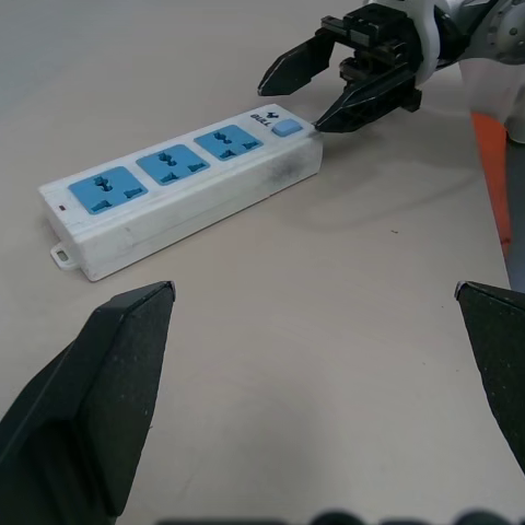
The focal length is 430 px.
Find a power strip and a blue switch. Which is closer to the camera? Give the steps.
Power strip: at (125, 208), depth: about 23.0 cm
Blue switch: at (288, 126), depth: about 28.5 cm
Compare the depths: 23.0 < 28.5
Answer: power strip
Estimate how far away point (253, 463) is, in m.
0.173
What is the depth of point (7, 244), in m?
0.252
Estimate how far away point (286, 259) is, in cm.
25.4
